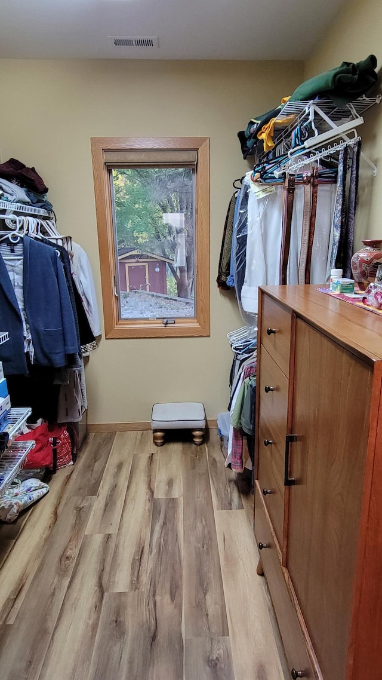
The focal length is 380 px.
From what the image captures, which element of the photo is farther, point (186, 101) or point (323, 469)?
point (186, 101)

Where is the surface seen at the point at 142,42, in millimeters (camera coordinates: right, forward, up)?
(-281, 2227, 1743)

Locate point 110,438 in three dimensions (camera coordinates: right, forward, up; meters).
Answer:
(-0.62, 2.89, -0.75)

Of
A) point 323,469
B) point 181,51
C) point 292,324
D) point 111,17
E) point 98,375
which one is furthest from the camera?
point 98,375

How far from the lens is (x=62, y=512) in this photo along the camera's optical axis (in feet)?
6.86

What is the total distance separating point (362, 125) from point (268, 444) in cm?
144

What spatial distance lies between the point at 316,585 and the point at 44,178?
106 inches

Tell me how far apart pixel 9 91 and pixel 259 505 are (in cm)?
285

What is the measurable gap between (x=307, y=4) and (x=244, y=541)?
2655mm

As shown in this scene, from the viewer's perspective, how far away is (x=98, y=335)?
279cm

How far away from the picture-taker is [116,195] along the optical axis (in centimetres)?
271

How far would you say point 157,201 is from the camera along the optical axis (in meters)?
2.72

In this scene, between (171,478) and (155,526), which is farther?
(171,478)

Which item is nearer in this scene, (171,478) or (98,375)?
(171,478)

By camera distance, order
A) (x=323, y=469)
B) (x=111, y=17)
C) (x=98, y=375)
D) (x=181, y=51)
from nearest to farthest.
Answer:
(x=323, y=469), (x=111, y=17), (x=181, y=51), (x=98, y=375)

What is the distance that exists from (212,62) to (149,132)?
1.93 ft

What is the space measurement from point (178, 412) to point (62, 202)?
1680 mm

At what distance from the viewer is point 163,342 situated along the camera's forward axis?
9.38 ft

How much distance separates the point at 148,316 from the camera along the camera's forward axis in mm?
2926

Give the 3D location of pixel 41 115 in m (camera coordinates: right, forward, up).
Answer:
(-0.98, 2.49, 1.47)

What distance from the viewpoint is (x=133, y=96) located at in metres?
2.48

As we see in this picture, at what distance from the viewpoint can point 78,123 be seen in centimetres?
251

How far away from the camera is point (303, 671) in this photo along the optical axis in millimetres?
1017
